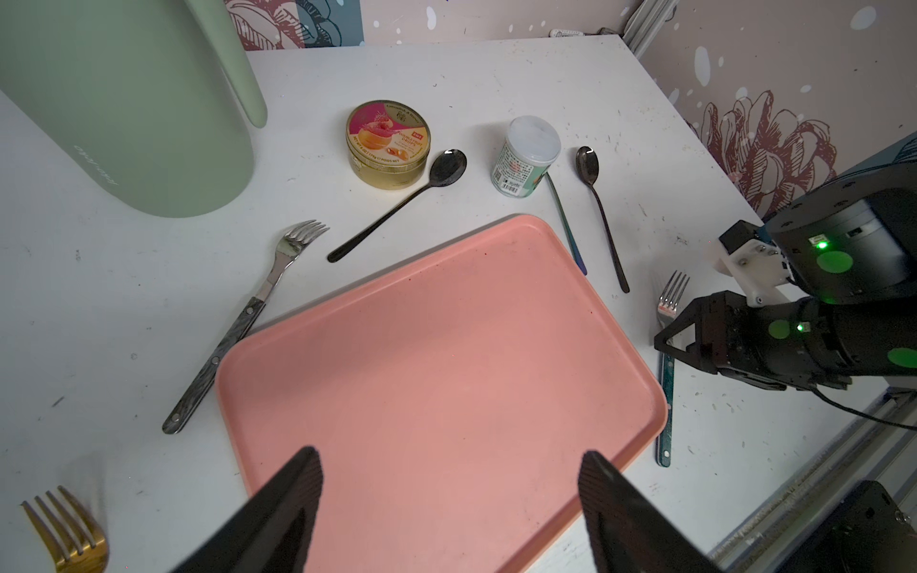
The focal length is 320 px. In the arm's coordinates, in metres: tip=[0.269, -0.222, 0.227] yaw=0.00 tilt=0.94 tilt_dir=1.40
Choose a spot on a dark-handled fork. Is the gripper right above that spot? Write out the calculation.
Dark-handled fork: pixel (248, 308)
Going straight down, the gripper lands at: (399, 453)
Error right in the image: about -0.144 m
Error up in the image: about 0.112 m
Image right, in the arm's axes = (cos(yaw), sin(yaw)) = (cos(0.00), sin(0.00)) = (1.000, 0.000)
Image up, in the arm's axes = (-sin(yaw), cos(yaw)) = (0.000, 1.000)
Move = error right * image right + error up * image up = -0.144 * (1.000, 0.000) + 0.112 * (0.000, 1.000) = (-0.144, 0.112) m
New position = tip + move = (0.269, -0.222) + (-0.144, 0.112) = (0.125, -0.110) m
Length of the move = sqrt((-0.144)^2 + 0.112^2) = 0.182 m
Lined up (within 0.02 m)? 0.182 >= 0.02, so no
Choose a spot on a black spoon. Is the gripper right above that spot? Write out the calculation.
Black spoon: pixel (598, 209)
Going straight down, the gripper lands at: (399, 453)
Error right in the image: about 0.260 m
Error up in the image: about 0.287 m
Image right, in the arm's axes = (cos(yaw), sin(yaw)) = (cos(0.00), sin(0.00)) = (1.000, 0.000)
Image up, in the arm's axes = (-sin(yaw), cos(yaw)) = (0.000, 1.000)
Move = error right * image right + error up * image up = 0.260 * (1.000, 0.000) + 0.287 * (0.000, 1.000) = (0.260, 0.287) m
New position = tip + move = (0.269, -0.222) + (0.260, 0.287) = (0.529, 0.065) m
Length of the move = sqrt(0.260^2 + 0.287^2) = 0.387 m
Lined up (within 0.02 m)? 0.387 >= 0.02, so no
